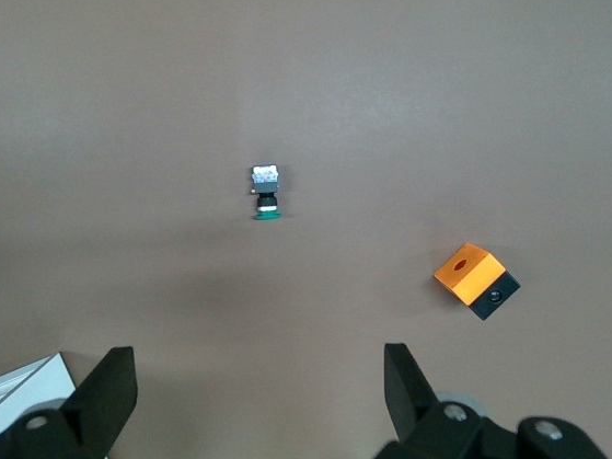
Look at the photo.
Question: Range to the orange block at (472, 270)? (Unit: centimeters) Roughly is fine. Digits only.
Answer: 57

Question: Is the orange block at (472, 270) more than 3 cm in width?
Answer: yep

